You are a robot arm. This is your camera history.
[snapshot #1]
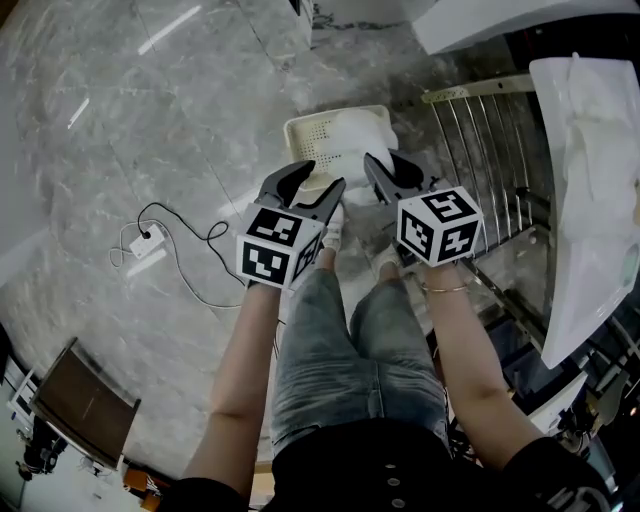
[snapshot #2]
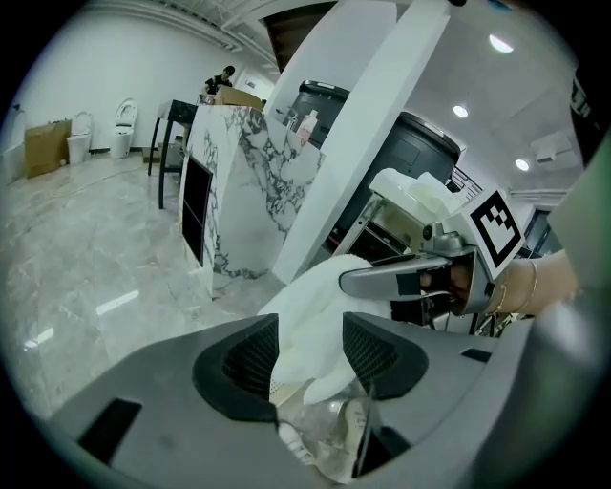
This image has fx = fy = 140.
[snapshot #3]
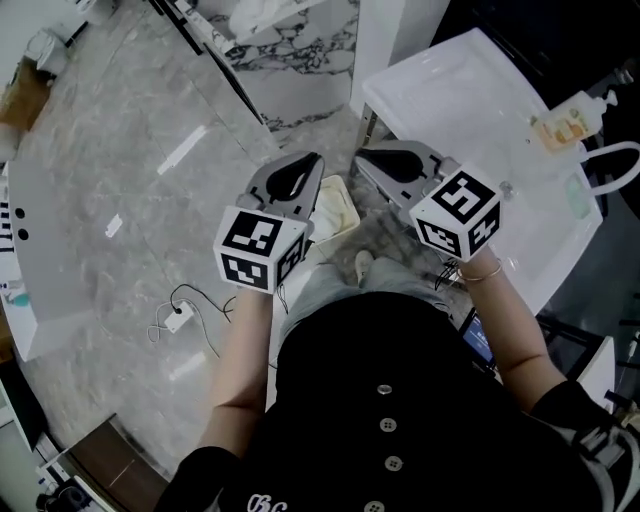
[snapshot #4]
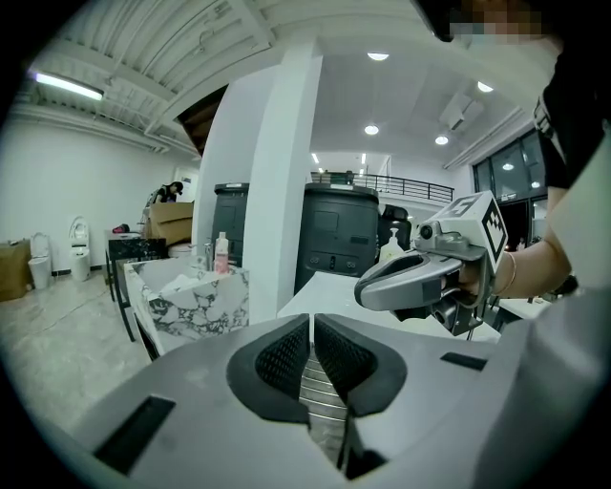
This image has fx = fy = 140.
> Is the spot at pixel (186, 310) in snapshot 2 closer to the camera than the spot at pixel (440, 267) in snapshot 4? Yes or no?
No
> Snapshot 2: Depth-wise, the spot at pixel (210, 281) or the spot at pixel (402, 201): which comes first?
spot at pixel (402, 201)
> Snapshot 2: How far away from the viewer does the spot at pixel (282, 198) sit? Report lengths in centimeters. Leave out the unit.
59.3
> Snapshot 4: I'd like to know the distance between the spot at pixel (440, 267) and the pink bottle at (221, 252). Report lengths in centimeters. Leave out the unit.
75.8
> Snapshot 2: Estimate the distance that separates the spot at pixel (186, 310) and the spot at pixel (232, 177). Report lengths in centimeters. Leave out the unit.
63.5
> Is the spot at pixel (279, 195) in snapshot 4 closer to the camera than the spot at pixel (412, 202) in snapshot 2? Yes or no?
No
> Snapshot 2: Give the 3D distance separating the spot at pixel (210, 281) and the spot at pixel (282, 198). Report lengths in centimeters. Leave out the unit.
48.4
